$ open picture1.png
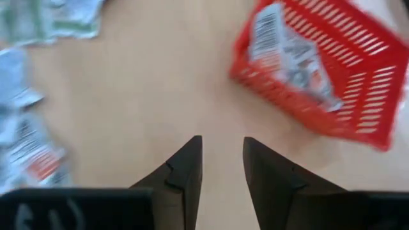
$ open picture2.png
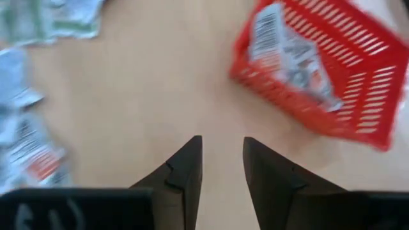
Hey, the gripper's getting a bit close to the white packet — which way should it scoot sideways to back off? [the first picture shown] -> right
